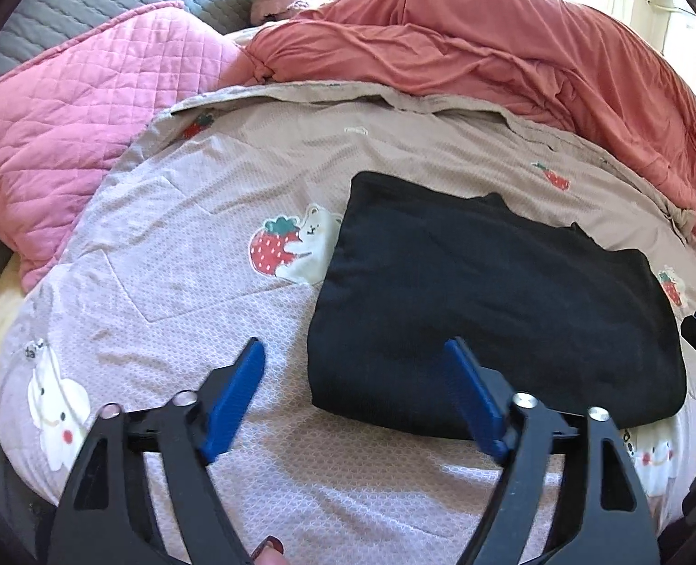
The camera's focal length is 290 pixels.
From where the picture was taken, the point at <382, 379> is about 16.2cm away.
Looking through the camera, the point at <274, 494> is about 13.3cm away.
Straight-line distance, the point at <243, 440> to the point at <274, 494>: 4.0cm.
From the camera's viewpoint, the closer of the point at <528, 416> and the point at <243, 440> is the point at <528, 416>.
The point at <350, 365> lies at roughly 16.6cm from the camera.
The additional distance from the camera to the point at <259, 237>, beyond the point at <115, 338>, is 8.0cm.
